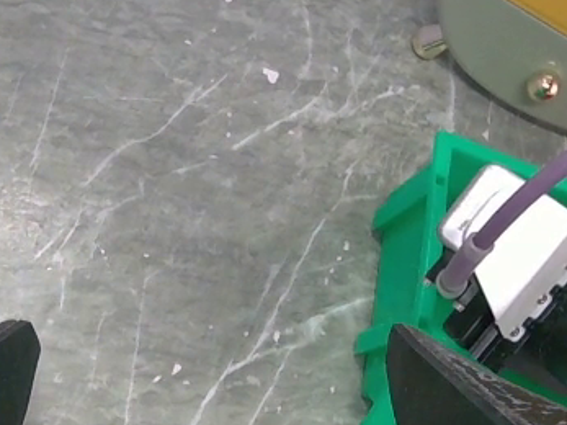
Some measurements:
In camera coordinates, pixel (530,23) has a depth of 45 centimetres.
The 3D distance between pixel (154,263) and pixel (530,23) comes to 30 centimetres.
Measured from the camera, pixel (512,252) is 29 centimetres away.
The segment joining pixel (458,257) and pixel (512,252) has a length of 3 centimetres.
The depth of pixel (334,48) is 50 centimetres.
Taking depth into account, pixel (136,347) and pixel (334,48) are 27 centimetres apart.
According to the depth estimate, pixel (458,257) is 28 centimetres from the camera.
